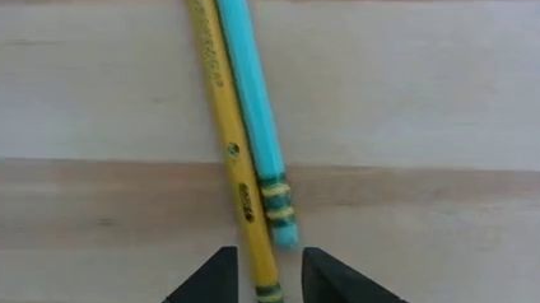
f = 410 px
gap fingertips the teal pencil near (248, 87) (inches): 2
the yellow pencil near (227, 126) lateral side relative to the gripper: left
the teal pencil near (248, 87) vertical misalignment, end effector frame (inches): up by 2
